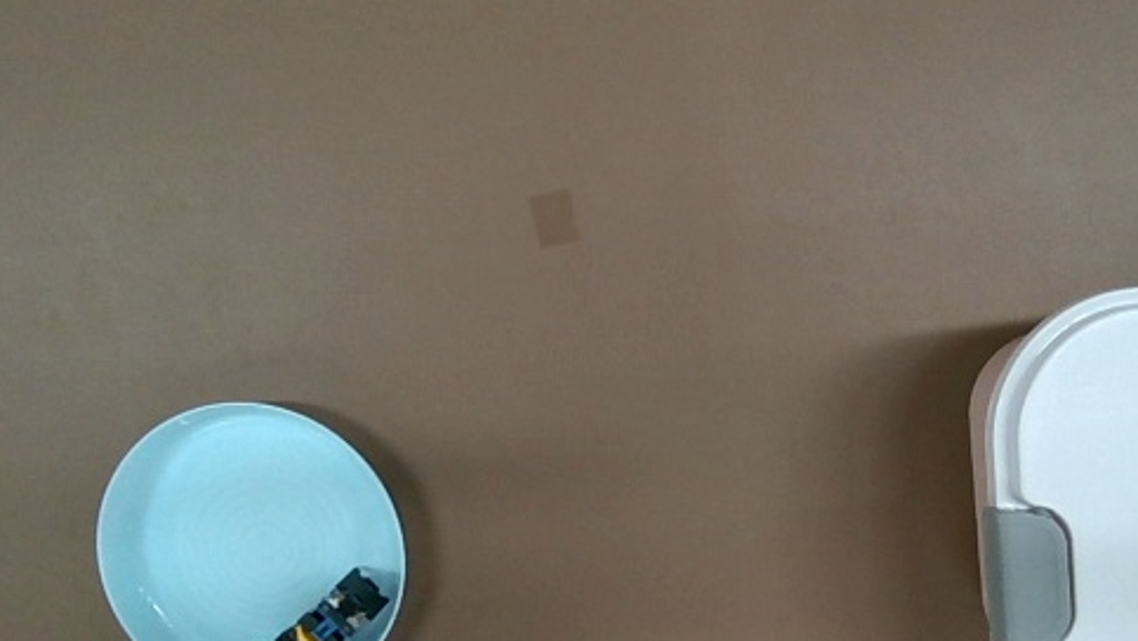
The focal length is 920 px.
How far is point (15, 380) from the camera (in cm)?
54.7
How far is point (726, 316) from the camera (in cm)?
53.2
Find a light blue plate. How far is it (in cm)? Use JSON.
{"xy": [241, 507], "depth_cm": 55.3}
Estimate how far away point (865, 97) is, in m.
0.51
